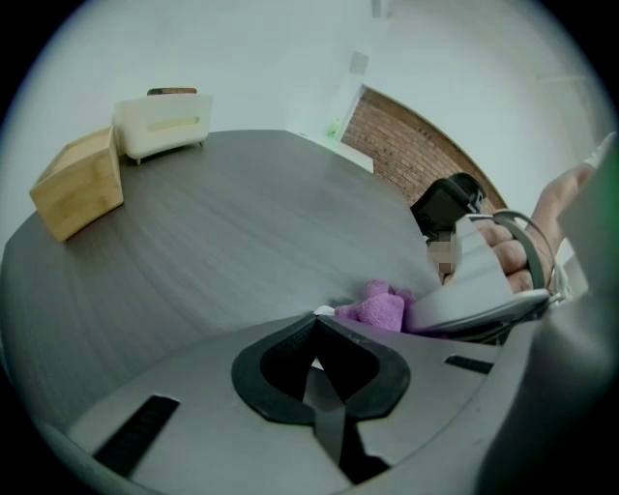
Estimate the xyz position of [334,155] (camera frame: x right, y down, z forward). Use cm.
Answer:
(10.6, -45.9, 67.0)

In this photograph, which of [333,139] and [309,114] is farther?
[333,139]

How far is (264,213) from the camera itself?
20.0 centimetres

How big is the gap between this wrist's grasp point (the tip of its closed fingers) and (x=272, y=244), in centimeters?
9.9

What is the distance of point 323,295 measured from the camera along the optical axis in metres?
0.151

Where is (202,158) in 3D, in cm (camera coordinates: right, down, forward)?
(-23.7, -18.8, 24.1)

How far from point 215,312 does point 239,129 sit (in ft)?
2.243

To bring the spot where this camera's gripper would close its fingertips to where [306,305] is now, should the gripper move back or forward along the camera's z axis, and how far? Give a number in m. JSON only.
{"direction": "forward", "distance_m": 0.027}

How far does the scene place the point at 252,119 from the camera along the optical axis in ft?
1.605

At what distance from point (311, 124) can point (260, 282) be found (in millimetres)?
1271

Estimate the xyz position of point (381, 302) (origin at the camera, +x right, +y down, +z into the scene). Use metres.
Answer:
(0.049, 0.041, 0.096)

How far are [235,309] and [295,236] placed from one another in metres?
0.115

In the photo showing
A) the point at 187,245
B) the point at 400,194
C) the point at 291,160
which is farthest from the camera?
the point at 400,194

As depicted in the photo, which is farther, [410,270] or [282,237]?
[410,270]

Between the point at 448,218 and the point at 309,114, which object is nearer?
the point at 448,218

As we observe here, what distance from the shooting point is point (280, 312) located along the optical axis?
12.2 cm

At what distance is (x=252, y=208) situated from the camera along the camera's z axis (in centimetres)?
19.8

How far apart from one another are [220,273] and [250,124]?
692mm

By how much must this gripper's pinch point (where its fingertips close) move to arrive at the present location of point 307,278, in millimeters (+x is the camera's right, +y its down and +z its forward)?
(-15, -17, 47)

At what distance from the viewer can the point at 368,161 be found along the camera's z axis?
3.318 ft

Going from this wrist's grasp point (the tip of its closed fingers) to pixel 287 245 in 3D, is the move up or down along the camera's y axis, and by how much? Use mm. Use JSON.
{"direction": "up", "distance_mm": 54}

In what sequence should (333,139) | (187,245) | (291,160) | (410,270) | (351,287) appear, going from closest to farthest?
1. (187,245)
2. (351,287)
3. (410,270)
4. (291,160)
5. (333,139)

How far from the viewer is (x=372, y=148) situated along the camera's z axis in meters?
1.393

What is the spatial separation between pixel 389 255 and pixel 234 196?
279 mm

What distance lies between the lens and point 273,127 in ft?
2.078

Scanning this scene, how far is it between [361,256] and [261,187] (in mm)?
205

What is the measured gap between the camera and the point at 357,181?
1.603 feet
